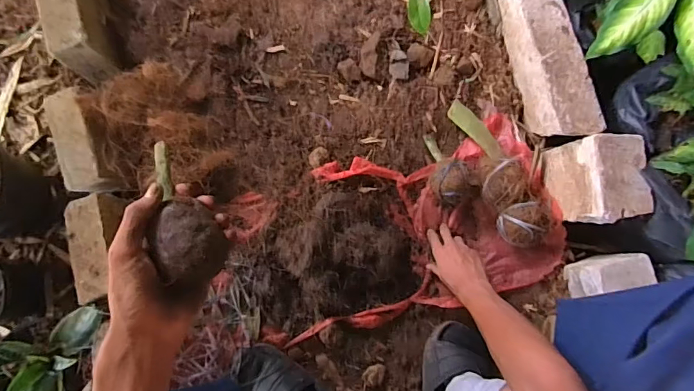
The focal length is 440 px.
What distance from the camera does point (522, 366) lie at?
1.526ft

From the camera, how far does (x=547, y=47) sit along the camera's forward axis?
2.427 feet

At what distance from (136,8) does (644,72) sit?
0.964m

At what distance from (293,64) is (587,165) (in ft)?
1.891

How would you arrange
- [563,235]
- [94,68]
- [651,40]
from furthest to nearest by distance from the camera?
[94,68] → [563,235] → [651,40]

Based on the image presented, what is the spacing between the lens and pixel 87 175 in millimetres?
755

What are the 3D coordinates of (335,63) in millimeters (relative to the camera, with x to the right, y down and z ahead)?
(-25, -269, 895)

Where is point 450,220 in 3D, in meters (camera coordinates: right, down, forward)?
(0.195, 0.047, 0.832)

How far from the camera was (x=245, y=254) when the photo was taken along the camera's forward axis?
790 mm

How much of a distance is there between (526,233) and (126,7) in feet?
2.963

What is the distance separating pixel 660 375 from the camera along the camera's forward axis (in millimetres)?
366

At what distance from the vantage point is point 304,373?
0.784 m

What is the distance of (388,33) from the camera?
0.884m

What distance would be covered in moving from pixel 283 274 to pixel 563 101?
560mm

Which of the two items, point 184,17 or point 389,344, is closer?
point 389,344

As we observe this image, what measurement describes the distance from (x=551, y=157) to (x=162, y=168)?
667mm

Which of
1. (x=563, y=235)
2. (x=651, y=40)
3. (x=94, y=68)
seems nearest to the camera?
(x=651, y=40)

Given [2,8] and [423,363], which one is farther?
[2,8]

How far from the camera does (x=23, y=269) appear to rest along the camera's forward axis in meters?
0.847

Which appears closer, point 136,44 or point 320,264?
point 320,264

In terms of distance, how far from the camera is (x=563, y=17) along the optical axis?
0.746m

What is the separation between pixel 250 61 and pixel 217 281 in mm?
448

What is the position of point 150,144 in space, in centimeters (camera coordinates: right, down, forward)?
(-35.4, -9.2, 78.4)
